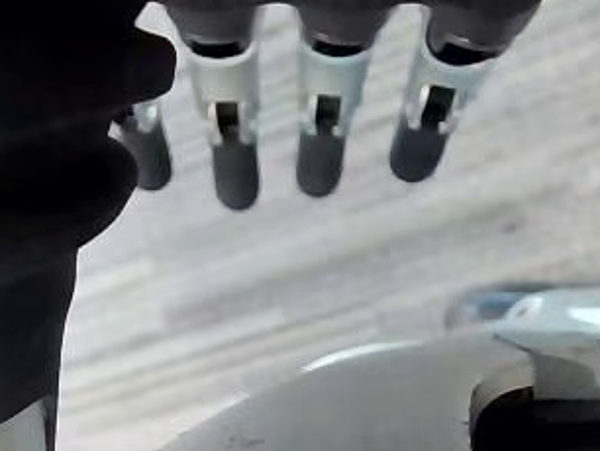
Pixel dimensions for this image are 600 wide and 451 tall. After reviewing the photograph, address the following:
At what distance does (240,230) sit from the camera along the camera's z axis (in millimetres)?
686

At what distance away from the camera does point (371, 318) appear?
0.626m

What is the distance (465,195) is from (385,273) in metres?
0.115

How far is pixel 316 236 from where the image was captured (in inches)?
25.81

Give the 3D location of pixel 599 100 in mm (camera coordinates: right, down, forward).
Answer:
(287, -118, 578)

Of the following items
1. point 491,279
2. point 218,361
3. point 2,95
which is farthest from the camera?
point 218,361

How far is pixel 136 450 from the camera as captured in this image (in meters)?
0.699

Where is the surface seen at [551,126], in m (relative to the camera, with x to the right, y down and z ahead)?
(0.247, -0.096, 0.589)

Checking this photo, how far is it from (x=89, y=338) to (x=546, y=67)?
1.974ft

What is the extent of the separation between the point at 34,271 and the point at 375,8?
0.199 feet

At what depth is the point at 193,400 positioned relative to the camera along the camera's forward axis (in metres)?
0.683

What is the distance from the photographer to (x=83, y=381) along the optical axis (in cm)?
73.1

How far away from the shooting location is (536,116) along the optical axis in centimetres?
59.4

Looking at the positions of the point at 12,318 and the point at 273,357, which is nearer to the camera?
the point at 12,318

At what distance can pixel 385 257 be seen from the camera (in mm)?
628

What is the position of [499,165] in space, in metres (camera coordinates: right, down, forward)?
(0.200, -0.059, 0.600)

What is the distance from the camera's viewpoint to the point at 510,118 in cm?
60.1

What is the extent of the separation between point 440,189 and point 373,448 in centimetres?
55.2

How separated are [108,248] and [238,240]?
0.573ft

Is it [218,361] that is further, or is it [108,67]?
[218,361]

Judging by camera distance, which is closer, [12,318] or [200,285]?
[12,318]

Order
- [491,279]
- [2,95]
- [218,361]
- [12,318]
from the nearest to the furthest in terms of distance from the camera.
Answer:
[2,95], [12,318], [491,279], [218,361]

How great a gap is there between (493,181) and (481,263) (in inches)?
3.30
